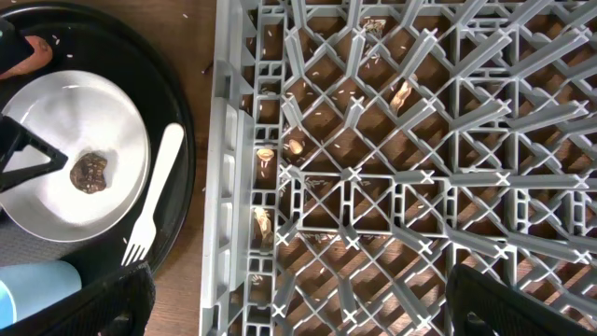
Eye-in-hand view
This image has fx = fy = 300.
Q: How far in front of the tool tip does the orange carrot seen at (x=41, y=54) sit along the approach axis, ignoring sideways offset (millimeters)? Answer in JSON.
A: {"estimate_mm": 281}
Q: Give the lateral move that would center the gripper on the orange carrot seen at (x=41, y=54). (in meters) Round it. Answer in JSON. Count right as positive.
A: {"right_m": -0.28}
